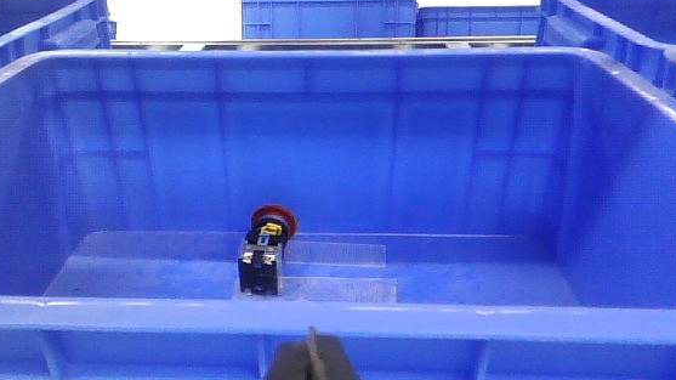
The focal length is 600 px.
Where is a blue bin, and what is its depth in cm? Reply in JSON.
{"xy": [274, 12], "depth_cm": 145.4}
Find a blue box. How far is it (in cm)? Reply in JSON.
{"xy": [455, 21], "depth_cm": 172.0}
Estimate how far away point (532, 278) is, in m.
0.467
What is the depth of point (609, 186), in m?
0.394
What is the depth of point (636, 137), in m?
0.362
